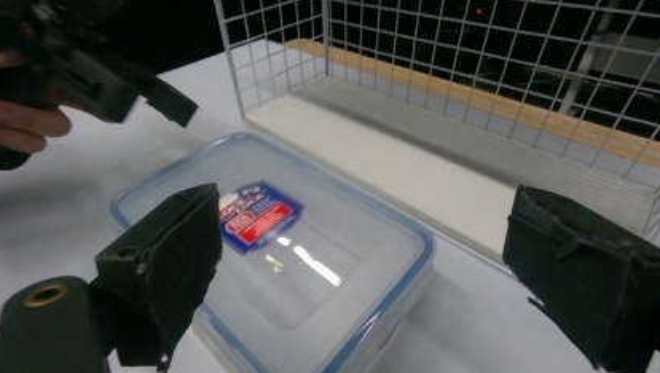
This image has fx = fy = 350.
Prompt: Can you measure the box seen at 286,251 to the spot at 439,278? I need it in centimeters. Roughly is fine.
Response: roughly 13cm

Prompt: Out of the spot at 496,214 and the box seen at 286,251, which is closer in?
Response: the box seen at 286,251

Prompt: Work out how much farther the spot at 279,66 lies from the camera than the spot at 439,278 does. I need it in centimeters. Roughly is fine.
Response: roughly 32cm

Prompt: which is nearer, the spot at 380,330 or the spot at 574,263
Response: the spot at 574,263

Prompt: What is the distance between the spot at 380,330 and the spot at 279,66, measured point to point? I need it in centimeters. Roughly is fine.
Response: roughly 50cm

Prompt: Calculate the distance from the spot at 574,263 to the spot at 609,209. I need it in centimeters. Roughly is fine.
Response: roughly 29cm

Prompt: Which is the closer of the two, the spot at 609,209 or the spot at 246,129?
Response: the spot at 609,209

